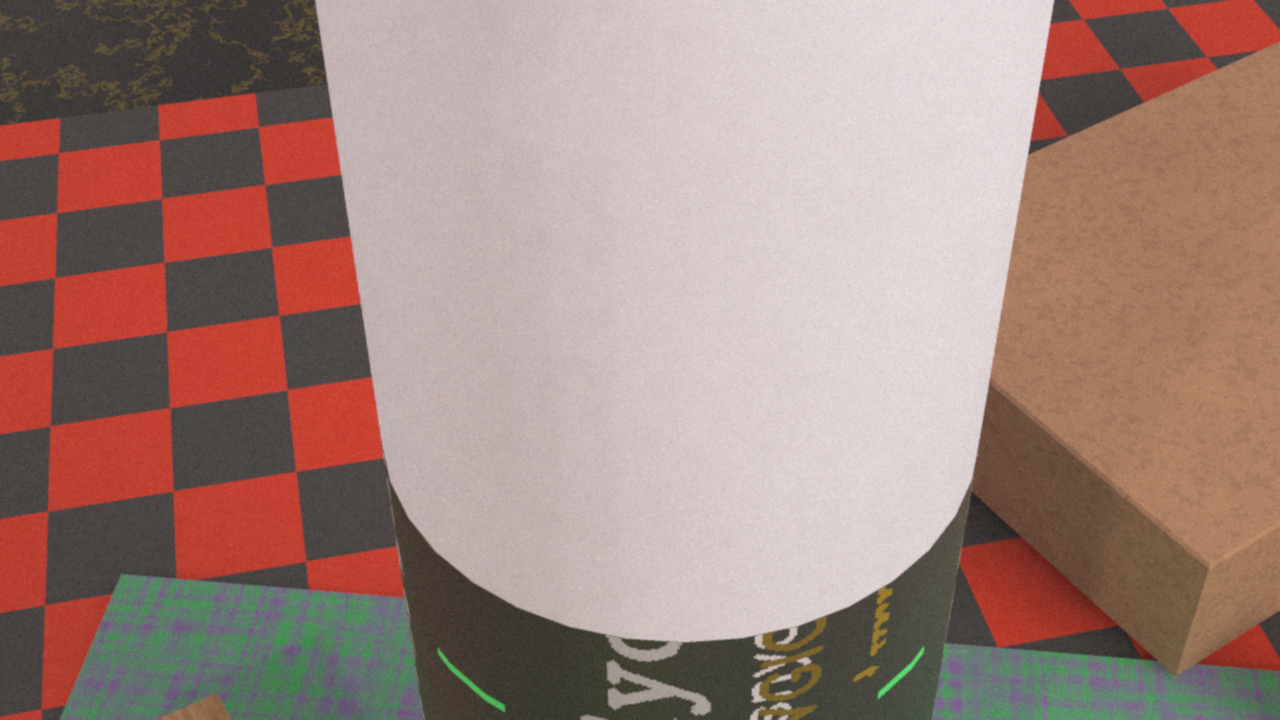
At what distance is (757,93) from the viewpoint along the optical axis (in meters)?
0.181

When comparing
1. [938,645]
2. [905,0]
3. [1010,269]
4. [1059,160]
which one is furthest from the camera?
[1059,160]

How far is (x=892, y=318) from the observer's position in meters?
0.206

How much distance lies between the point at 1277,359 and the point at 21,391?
0.333m

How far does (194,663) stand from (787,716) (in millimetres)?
218

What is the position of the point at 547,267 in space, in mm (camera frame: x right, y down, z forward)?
(-10, -10, 195)

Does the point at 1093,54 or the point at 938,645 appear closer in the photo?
the point at 938,645

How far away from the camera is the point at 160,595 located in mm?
442

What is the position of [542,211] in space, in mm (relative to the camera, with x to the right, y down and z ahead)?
(-10, -16, 190)

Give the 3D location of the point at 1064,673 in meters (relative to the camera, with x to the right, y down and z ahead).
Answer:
(0.100, 0.074, 0.422)

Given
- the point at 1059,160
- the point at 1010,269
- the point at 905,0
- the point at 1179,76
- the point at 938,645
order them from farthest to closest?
1. the point at 1179,76
2. the point at 1059,160
3. the point at 1010,269
4. the point at 938,645
5. the point at 905,0

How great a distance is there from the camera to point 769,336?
0.656 feet

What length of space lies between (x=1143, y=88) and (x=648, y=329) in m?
0.447

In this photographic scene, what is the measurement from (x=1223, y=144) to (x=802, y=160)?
35.8 cm

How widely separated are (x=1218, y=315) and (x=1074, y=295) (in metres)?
0.036

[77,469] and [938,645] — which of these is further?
[77,469]

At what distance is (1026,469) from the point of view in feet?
1.441

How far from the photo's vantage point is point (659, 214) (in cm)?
18.7

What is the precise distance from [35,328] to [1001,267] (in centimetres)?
36.7

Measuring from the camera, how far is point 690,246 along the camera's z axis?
190mm

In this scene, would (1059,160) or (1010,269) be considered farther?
(1059,160)

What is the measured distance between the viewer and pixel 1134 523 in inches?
16.17

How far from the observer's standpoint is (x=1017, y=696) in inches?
16.44
